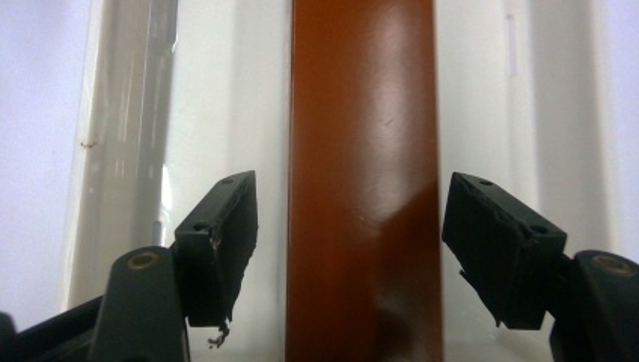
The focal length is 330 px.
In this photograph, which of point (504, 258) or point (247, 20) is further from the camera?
point (247, 20)

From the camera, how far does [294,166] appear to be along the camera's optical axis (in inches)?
3.26

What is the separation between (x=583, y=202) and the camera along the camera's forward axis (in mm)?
141

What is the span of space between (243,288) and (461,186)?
0.332 ft

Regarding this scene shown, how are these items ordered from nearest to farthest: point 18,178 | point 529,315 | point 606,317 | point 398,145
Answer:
point 606,317, point 529,315, point 398,145, point 18,178

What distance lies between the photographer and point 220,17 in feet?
0.50

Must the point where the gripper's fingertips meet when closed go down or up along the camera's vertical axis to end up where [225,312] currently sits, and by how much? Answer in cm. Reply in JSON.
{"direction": "down", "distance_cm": 2.3}

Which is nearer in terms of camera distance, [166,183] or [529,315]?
[529,315]

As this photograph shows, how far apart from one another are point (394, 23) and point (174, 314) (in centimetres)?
8.6

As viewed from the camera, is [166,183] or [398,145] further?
[166,183]

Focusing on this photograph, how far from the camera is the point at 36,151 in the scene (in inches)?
5.42

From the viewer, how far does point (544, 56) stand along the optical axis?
164 mm

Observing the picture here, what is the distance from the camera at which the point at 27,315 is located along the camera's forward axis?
132 mm

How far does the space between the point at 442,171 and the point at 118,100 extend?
0.14m

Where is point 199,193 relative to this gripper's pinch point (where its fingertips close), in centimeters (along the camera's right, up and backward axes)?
(-6.2, 0.3, -3.3)

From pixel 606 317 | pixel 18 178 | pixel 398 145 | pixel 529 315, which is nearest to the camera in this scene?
pixel 606 317

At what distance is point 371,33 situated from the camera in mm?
87

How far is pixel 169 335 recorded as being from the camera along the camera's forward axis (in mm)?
49

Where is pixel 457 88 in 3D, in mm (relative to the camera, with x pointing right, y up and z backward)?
(72, 49, -169)

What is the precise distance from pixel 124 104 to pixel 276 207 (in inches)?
2.88

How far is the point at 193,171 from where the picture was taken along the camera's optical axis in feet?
0.48

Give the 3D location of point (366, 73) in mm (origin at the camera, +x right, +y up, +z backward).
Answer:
(13, 29, -86)

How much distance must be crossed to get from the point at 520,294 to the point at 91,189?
4.99 inches

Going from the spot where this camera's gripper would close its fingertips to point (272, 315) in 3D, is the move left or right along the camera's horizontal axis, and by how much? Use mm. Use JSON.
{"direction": "left", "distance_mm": 29}

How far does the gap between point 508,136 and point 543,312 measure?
0.407 ft

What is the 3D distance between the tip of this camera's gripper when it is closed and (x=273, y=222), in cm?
4.8

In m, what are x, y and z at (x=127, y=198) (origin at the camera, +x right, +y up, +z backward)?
(-0.075, -0.006, -0.128)
